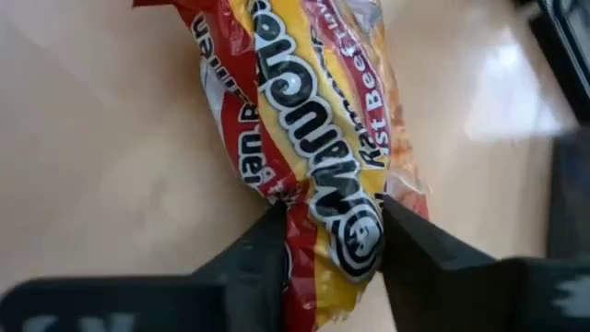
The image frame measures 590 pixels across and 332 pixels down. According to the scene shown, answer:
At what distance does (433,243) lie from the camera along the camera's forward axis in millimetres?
71

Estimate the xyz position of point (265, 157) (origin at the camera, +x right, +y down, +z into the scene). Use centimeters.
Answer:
(-0.8, -0.2, 9.0)

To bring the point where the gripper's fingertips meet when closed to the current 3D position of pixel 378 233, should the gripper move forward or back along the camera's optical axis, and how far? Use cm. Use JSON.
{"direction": "back", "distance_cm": 2.6}

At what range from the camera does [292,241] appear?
0.083m

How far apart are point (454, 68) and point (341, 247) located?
21.4cm

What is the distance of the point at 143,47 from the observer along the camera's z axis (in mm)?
106

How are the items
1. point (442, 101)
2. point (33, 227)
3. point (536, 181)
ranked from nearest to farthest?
point (33, 227), point (442, 101), point (536, 181)

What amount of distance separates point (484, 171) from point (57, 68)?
0.867 ft

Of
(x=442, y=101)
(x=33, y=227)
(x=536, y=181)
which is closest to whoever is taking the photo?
(x=33, y=227)

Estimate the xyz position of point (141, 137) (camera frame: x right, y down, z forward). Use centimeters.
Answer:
(-5.1, -0.9, 10.0)

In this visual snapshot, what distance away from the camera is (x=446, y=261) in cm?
6.2

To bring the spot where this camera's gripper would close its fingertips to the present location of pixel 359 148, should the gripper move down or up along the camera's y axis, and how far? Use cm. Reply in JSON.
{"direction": "up", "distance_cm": 2.3}

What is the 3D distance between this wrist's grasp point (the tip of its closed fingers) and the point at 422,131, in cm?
11.8

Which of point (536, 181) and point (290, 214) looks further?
point (536, 181)

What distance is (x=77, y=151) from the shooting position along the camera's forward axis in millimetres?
90

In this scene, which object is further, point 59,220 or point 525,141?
point 525,141

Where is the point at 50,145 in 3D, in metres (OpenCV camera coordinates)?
(-0.071, -0.005, 0.086)

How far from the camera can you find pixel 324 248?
0.078 meters

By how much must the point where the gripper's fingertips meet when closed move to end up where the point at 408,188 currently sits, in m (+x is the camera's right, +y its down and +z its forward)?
(0.039, -0.008, 0.020)

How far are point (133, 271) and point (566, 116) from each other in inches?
19.77

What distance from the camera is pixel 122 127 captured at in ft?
0.320

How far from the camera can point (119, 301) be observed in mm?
35

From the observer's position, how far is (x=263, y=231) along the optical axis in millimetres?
79

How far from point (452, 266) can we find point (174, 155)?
0.295 feet

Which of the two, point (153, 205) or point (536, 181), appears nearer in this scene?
point (153, 205)

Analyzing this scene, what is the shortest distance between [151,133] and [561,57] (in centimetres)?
47.8

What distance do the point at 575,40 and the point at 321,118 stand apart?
45.7 cm
